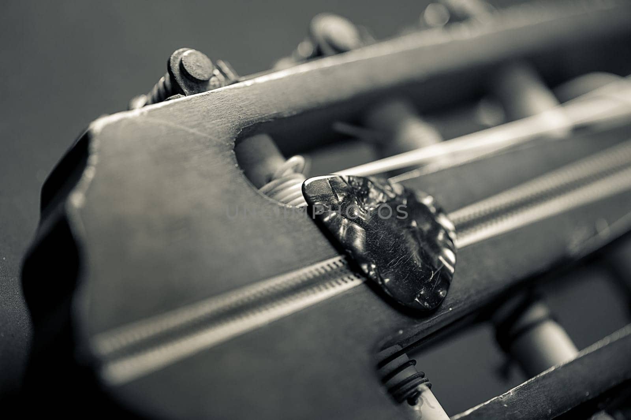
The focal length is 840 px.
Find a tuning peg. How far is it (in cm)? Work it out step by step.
Location: (187, 77)
Edges: (130, 101), (227, 63)
Apparent span = sqrt((227 - 130)^2 + (101 - 63)^2) = 104 px
Physical span ≈ 2.0 cm
Depth = focal length * physical span / apparent span = 840 * 2.0 / 104 = 16.2 cm
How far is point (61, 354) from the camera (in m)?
0.136
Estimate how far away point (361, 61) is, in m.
0.186
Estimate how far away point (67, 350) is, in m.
0.135
